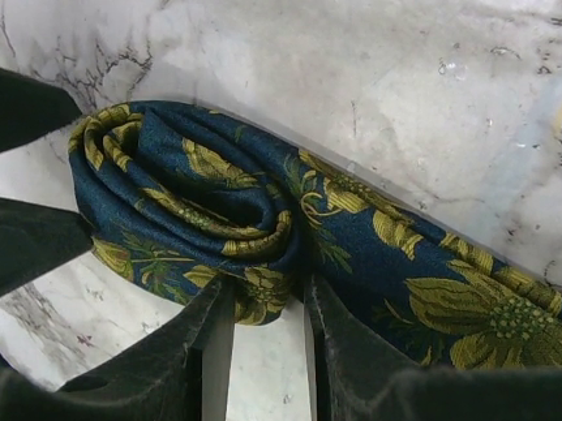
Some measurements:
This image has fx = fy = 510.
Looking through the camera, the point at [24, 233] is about 12.7 cm away.
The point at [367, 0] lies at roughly 12.2 cm from the camera.
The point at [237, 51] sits 14.9 cm from the camera.
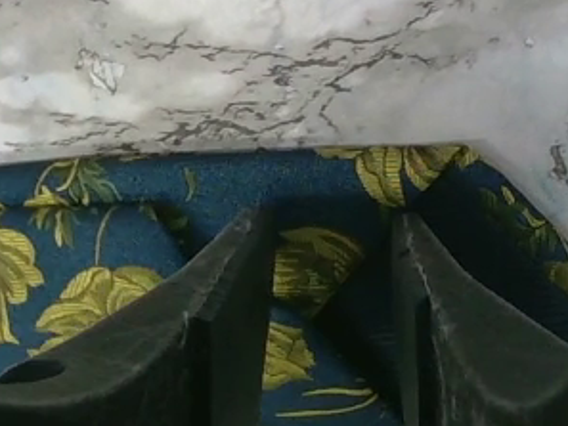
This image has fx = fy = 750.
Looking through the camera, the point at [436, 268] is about 11.1 cm away.
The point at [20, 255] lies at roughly 17.3 cm from the camera.
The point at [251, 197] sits 15.6 cm from the camera.
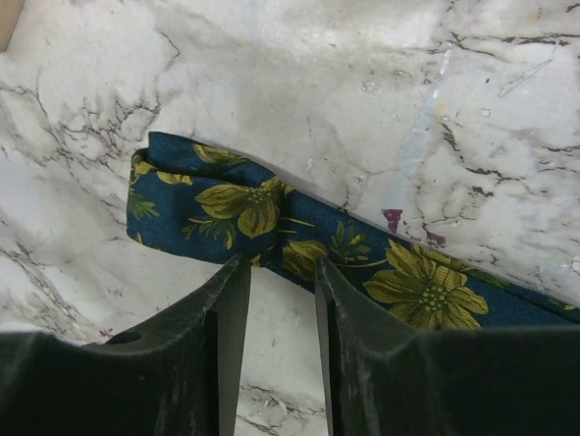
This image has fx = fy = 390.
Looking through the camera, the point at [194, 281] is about 19.8 cm away.
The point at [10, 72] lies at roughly 23.0 cm from the camera.
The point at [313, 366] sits 17.6 cm from the camera.
